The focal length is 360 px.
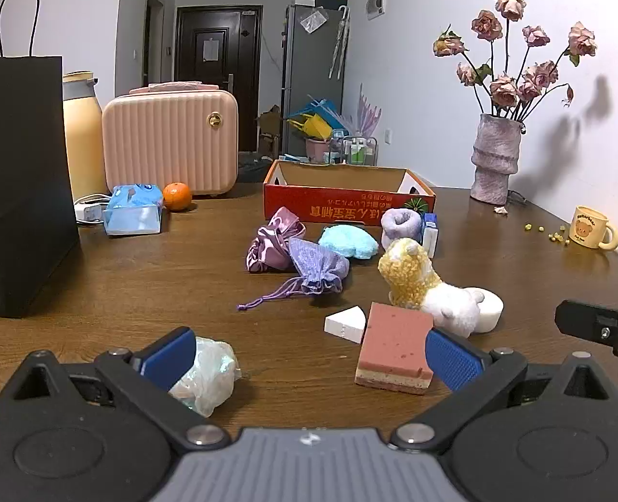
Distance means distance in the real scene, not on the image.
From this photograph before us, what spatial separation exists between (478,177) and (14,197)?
1.02 metres

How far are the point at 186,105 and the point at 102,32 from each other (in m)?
2.46

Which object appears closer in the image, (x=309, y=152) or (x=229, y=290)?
(x=229, y=290)

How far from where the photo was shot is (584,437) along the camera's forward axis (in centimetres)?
4.7

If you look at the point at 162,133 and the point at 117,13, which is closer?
the point at 162,133

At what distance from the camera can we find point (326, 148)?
2768 mm

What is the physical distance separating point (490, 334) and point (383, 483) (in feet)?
1.34

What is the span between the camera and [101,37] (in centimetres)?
213.5

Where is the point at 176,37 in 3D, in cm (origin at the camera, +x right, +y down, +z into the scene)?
(-181.8, -289.6, 405.2)

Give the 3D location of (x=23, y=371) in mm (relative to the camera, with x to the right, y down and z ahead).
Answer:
(-76, 33, 70)

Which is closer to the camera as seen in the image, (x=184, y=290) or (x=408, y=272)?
(x=408, y=272)

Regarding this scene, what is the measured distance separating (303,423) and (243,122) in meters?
4.99

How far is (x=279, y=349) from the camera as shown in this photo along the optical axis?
0.36m

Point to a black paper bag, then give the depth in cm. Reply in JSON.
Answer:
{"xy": [6, 180], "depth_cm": 32.0}

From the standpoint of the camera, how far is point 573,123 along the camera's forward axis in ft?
2.48

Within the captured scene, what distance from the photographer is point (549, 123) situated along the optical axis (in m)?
0.85

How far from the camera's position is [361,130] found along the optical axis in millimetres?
2675

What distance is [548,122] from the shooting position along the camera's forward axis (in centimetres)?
85.3
